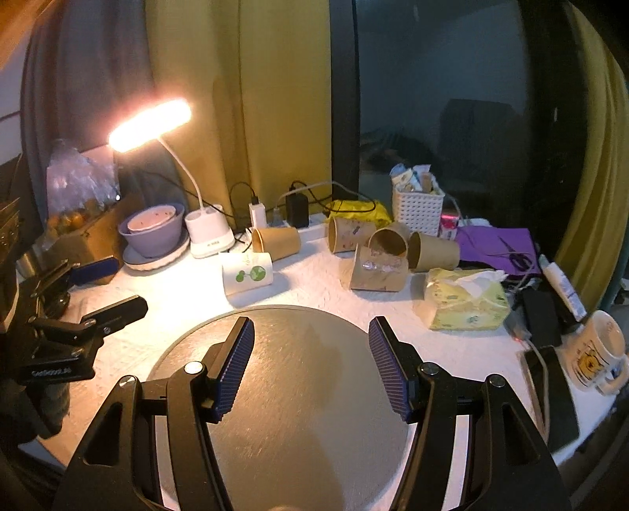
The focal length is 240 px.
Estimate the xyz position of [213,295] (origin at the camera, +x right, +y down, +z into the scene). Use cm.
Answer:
(-16.6, 6.4, 38.2)

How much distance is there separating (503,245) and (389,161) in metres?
0.35

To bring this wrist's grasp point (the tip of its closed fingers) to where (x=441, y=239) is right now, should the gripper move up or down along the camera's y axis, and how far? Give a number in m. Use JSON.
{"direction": "up", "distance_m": 0.067}

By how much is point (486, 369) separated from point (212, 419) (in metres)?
0.32

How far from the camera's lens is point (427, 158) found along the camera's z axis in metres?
0.58

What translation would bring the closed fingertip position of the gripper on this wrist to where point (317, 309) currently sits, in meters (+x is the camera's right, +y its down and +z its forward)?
(0.007, 0.040, 0.217)

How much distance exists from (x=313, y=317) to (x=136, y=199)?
0.55m

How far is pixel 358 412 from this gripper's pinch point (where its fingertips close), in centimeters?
15.7

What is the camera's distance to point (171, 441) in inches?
1.61

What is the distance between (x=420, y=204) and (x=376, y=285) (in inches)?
7.98

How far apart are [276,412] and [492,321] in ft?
0.99

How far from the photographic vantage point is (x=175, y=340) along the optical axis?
11.67 inches

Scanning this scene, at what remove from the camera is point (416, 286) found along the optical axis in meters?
0.38

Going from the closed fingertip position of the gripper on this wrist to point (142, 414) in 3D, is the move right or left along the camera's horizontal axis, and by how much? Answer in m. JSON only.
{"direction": "left", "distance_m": 0.057}

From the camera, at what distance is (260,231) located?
0.42m

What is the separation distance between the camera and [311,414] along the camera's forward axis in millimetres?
213

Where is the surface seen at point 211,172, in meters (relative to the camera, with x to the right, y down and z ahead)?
(-0.210, -0.178, 0.457)

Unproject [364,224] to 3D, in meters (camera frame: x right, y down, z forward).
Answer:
(0.101, -0.062, 0.453)

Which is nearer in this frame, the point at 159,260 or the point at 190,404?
the point at 190,404

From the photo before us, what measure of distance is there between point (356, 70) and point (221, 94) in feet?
0.97

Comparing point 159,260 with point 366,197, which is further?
point 366,197

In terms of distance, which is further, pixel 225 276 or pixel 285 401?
pixel 225 276

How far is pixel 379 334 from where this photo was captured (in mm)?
103

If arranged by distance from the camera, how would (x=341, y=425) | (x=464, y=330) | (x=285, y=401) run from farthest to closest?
(x=464, y=330) → (x=285, y=401) → (x=341, y=425)

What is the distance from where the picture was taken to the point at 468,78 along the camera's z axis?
1.451ft

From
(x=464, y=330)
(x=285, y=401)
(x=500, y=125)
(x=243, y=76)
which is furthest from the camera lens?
(x=500, y=125)

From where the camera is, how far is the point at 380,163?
55.9 centimetres
